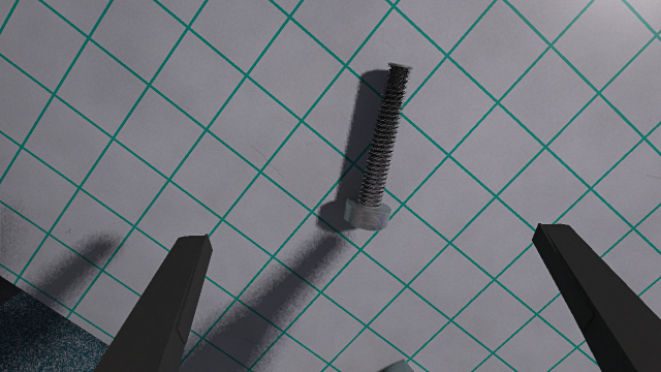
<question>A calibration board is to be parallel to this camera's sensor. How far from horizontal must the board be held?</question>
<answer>Around 16°.</answer>
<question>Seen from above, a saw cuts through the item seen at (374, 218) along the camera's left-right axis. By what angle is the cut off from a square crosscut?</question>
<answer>Around 7°.</answer>
